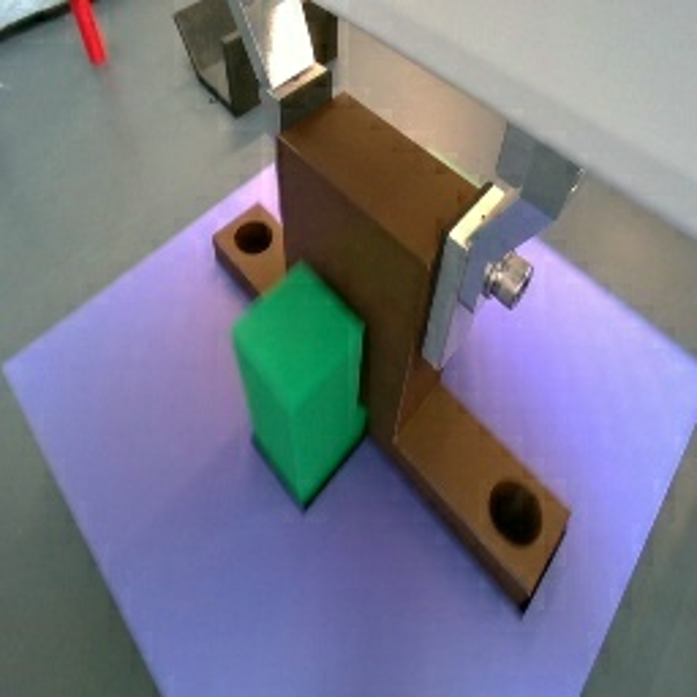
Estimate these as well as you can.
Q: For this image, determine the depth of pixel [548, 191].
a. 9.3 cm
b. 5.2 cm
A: a. 9.3 cm
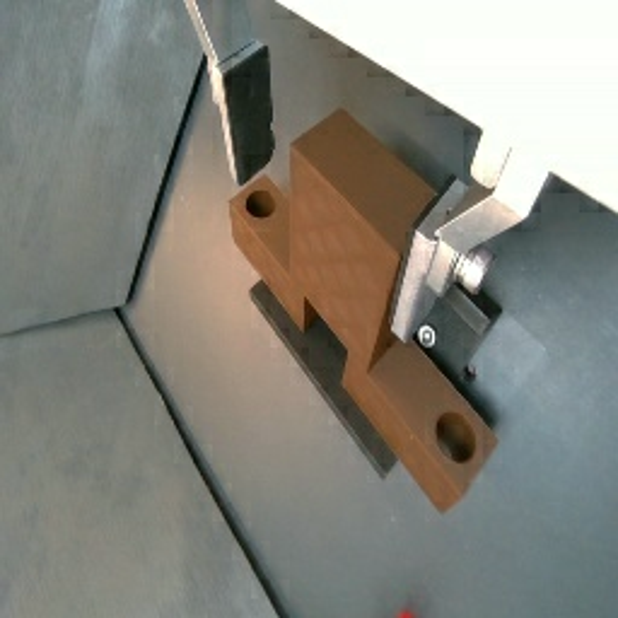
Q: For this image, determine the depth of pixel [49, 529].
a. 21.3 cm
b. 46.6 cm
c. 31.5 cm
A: c. 31.5 cm
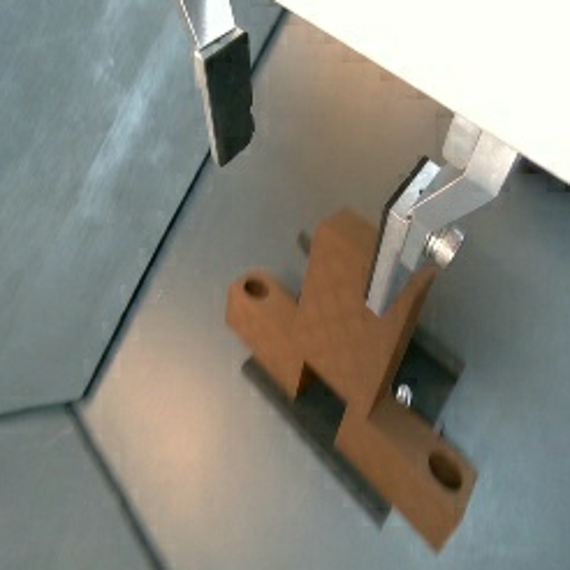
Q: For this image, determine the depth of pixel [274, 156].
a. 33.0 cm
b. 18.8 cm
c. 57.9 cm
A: a. 33.0 cm
